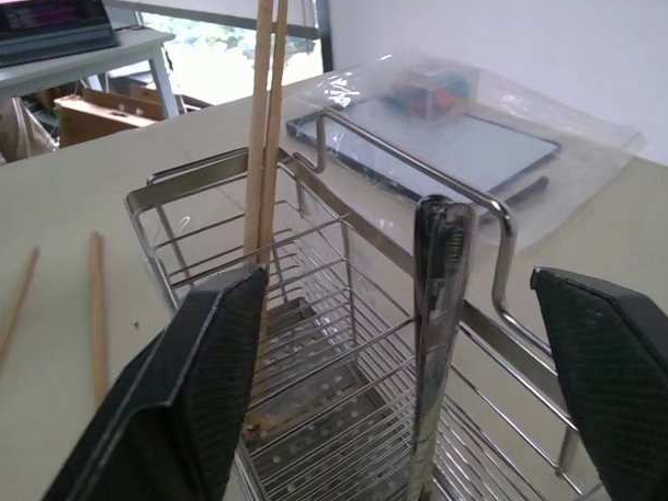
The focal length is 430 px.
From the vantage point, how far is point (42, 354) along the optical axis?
1.046 feet

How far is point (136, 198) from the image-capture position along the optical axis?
8.06 inches

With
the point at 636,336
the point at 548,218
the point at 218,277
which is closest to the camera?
the point at 636,336

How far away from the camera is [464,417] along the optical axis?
0.779ft

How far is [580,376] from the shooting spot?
8.0cm

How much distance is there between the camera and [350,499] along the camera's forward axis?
0.209 metres

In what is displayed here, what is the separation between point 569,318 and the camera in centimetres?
8.5

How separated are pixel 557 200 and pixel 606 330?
40.5cm

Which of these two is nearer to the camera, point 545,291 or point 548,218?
point 545,291

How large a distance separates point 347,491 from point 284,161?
6.85 inches

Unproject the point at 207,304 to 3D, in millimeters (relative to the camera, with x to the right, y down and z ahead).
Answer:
(-21, 9, 72)

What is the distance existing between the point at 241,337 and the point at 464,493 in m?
0.189

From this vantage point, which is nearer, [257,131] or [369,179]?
[257,131]

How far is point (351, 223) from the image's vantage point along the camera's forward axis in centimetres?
20.6

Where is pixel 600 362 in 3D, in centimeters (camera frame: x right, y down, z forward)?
(4.6, 1.9, 7.4)

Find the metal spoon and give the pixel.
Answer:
(438, 322)

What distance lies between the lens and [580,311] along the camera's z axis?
0.081 metres

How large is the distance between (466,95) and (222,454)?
63.0 cm
